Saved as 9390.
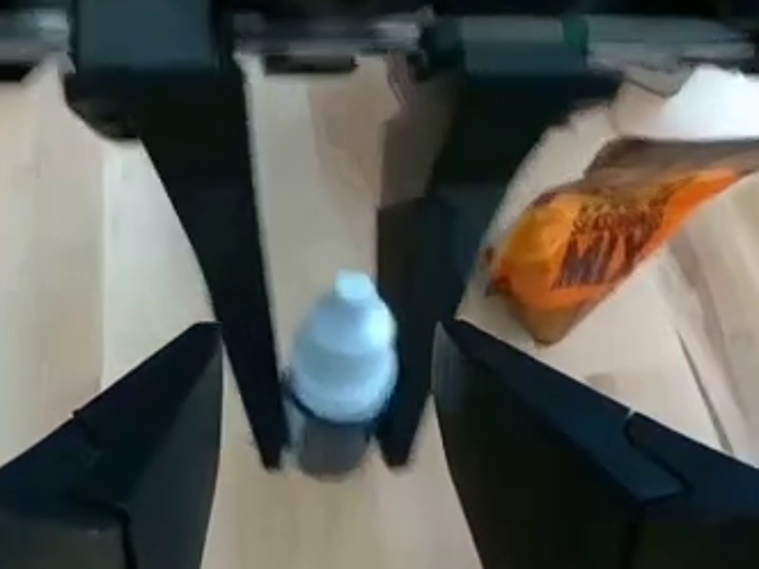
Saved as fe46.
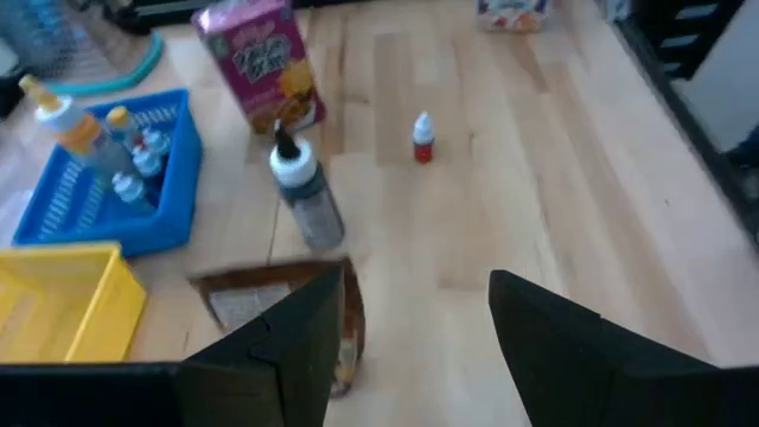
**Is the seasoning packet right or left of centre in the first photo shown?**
right

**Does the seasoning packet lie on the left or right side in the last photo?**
left

